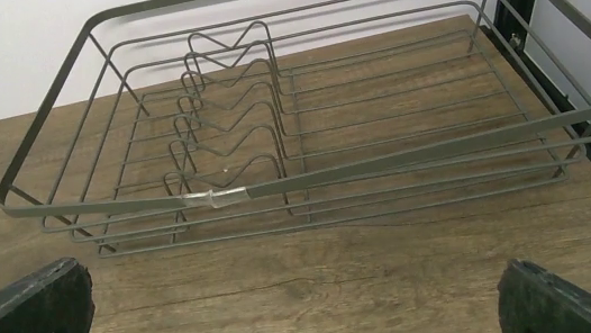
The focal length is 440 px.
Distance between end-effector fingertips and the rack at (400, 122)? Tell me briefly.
34.3 centimetres, roughly.
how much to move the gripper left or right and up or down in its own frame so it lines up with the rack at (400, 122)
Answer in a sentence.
It's 10.2 centimetres right and 10.1 centimetres down.
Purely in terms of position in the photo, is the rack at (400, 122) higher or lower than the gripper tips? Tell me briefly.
The rack at (400, 122) is higher in the photo.
